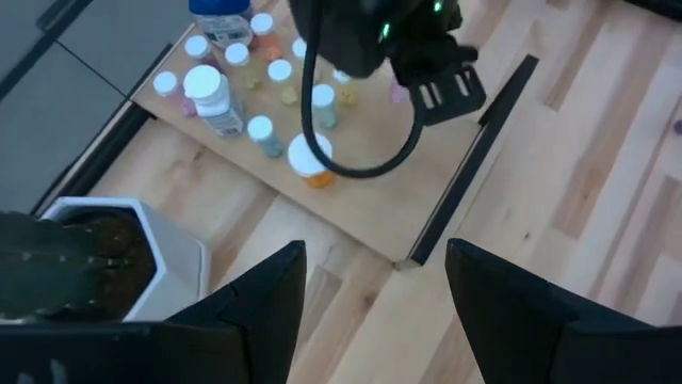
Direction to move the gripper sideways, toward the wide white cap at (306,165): left.
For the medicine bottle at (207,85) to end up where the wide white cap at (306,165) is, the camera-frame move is 10 cm to the right, 8 cm down and 1 cm back.
